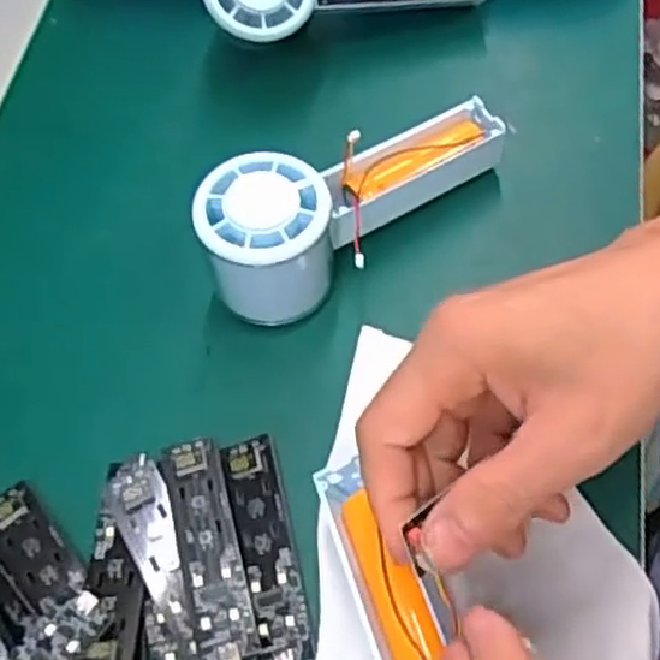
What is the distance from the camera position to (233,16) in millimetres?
426

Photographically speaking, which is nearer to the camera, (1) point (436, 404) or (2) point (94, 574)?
(1) point (436, 404)

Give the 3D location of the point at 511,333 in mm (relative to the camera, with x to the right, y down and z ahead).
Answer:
(58, 1, 274)

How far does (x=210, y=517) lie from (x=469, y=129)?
210mm

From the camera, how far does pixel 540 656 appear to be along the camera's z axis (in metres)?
0.32

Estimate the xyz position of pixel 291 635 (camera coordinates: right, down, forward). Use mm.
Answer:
(-14, 115, 338)

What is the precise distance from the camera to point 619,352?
10.76 inches

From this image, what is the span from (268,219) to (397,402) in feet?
0.37

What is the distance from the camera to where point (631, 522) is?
1.134ft

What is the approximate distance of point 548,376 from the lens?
0.890ft

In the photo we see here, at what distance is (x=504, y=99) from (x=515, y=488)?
25.9 centimetres

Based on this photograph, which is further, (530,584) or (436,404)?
(530,584)

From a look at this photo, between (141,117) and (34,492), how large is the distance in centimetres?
21.4

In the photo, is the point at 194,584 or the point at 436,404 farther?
the point at 194,584

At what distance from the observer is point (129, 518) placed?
14.29 inches

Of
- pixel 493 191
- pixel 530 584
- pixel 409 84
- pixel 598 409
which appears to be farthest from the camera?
pixel 409 84

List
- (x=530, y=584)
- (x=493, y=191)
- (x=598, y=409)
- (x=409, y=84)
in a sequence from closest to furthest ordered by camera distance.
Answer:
(x=598, y=409), (x=530, y=584), (x=493, y=191), (x=409, y=84)

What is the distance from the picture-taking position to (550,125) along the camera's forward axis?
439 mm

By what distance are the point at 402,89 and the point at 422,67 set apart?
0.02 metres

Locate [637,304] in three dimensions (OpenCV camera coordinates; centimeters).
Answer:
(10.0, -0.8, 27.8)

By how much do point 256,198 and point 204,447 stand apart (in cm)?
10.7

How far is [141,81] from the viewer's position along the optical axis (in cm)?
49.3

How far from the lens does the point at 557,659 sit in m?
0.32
